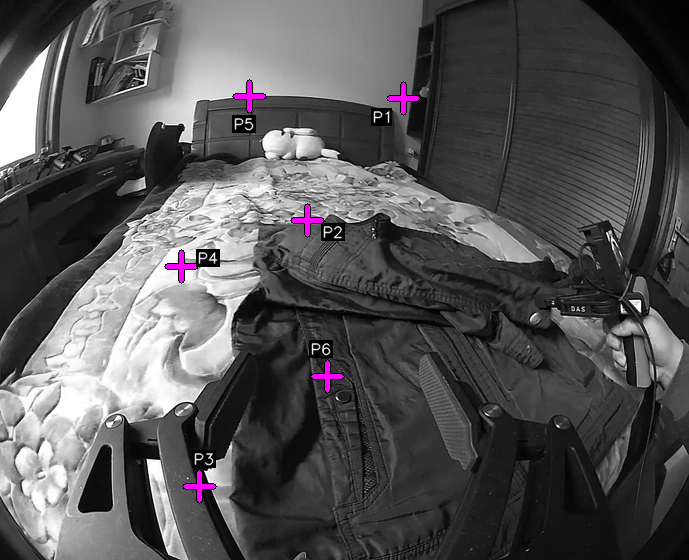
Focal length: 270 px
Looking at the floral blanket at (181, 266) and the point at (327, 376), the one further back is the floral blanket at (181, 266).
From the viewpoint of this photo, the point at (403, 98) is 151.2 cm away.
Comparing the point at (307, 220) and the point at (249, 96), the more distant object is the point at (249, 96).
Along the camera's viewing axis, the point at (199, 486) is 4.5 cm out.
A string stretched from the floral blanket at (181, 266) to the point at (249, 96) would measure 150.3 cm.
